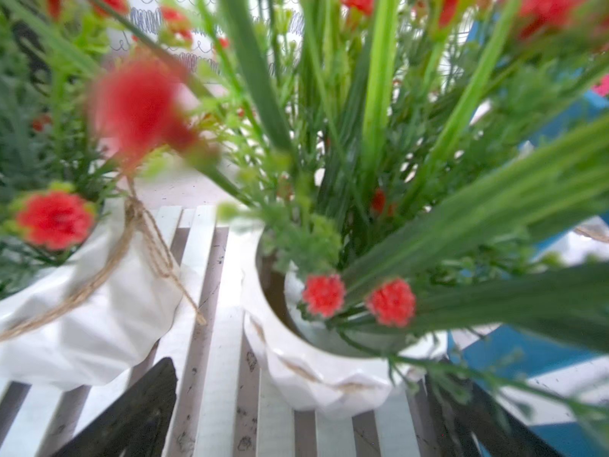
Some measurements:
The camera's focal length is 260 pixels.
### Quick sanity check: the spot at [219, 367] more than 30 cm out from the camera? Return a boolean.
false

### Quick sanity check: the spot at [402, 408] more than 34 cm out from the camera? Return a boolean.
false

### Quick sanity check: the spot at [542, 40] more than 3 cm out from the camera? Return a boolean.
true

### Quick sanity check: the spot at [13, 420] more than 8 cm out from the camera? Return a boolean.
true

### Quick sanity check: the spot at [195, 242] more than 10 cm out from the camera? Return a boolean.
true

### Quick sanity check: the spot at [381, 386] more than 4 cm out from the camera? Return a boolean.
true

